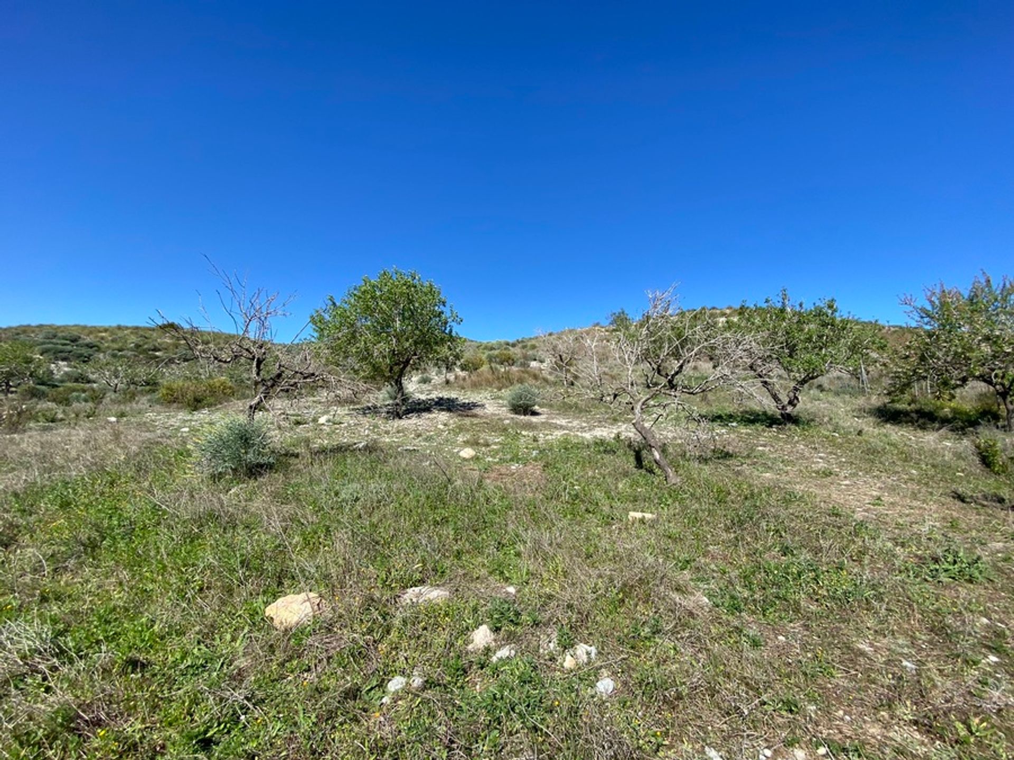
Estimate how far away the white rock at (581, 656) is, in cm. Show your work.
Opposite edges: (562, 663), (596, 649)
Physical size ≈ 29.0 cm
Apparent size = √((596 − 562)² + (663 − 649)²) = 37 px
Focal length ≈ 390 px
Depth = focal length × physical size ÷ apparent size = 390 × 29.0 ÷ 37 = 305.7 cm
